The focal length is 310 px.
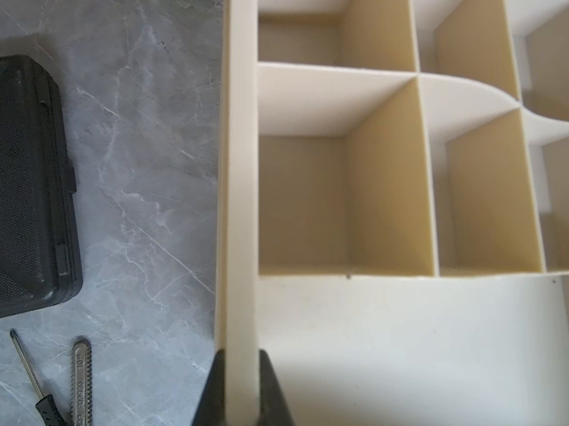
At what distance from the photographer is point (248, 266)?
8.0cm

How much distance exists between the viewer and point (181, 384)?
32.7 centimetres

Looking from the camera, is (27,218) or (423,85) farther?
(27,218)

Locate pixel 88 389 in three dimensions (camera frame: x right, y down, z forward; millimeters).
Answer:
(-200, 168, 303)

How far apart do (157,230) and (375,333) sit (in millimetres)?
254

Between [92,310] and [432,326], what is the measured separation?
313mm

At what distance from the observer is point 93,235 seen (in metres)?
0.32

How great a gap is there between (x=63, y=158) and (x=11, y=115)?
0.186 feet

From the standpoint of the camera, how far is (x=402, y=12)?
13.8cm

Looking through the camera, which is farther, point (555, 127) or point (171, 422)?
point (171, 422)

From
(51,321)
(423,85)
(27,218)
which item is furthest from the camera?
(51,321)

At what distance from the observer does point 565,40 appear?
18.5 cm

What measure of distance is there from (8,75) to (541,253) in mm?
411

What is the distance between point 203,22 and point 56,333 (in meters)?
0.38

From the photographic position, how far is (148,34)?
0.36 meters

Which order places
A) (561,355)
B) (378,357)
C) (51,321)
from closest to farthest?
(378,357) → (561,355) → (51,321)

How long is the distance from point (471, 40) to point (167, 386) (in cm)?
36.7

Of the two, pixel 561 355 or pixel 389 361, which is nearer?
pixel 389 361

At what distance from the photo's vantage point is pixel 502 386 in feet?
0.59

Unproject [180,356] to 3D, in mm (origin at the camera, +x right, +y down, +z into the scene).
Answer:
(-112, 142, 329)

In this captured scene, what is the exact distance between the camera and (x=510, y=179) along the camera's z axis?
16.1 centimetres

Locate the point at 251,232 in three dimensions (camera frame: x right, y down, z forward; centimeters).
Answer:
(-0.9, 0.5, 8.2)

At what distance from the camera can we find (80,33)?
338mm
